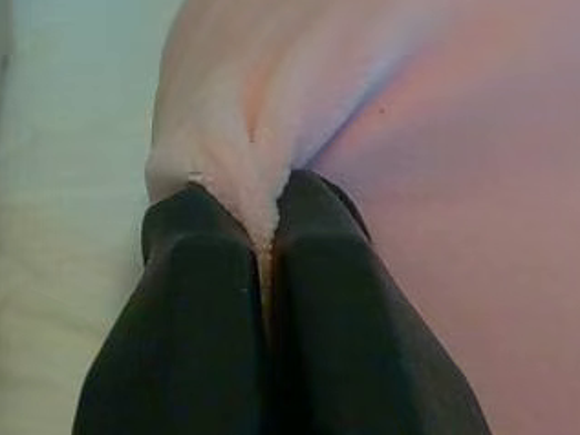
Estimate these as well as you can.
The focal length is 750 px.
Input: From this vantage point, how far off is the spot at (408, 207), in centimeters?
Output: 10.7 cm
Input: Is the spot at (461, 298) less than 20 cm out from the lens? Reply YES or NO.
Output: YES
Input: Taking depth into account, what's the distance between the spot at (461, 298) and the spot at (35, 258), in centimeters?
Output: 33.3 cm
